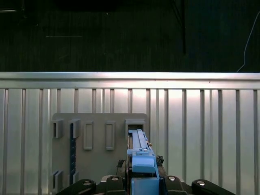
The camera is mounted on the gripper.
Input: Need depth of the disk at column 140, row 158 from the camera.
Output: 0.139m
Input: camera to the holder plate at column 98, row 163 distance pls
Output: 0.341m
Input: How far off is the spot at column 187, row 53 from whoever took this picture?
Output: 1.153m
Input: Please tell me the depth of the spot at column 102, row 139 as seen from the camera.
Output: 0.341m
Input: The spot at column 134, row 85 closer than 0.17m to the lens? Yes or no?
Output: no
